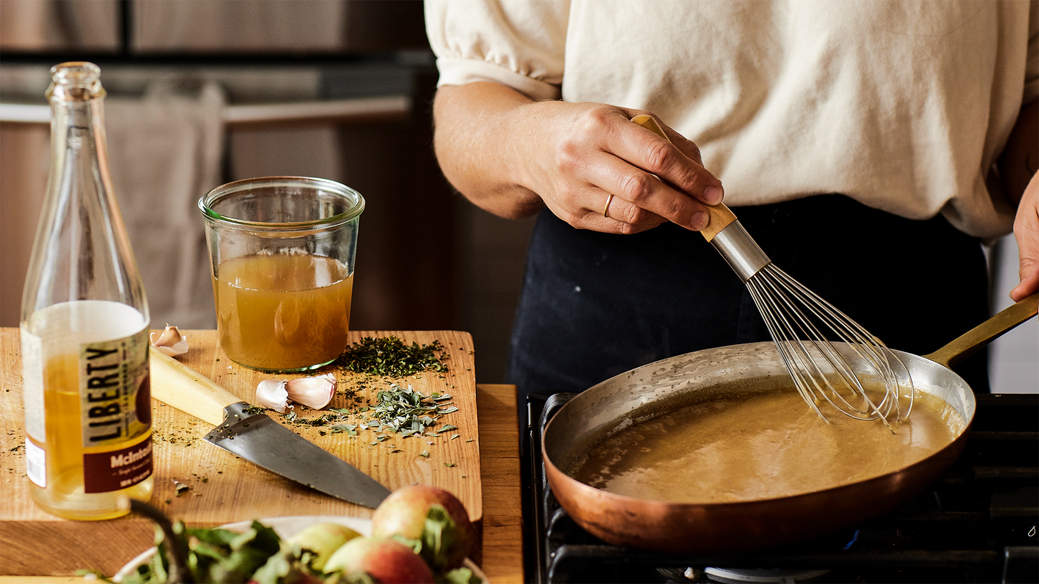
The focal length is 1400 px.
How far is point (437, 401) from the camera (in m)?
0.93
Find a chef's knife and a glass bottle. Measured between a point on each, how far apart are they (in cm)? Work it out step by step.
Chef's knife: at (259, 434), depth ~ 85.3 cm
Glass bottle: at (83, 324), depth ~ 75.2 cm
Difference across the image ~ 10.3 cm
Depth difference = 85.3 - 75.2 = 10.1 cm
Distance = sqrt(difference across the image**2 + depth difference**2) = sqrt(10.3**2 + 10.1**2) = 14.4 cm
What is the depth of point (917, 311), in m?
1.11
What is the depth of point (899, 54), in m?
1.02
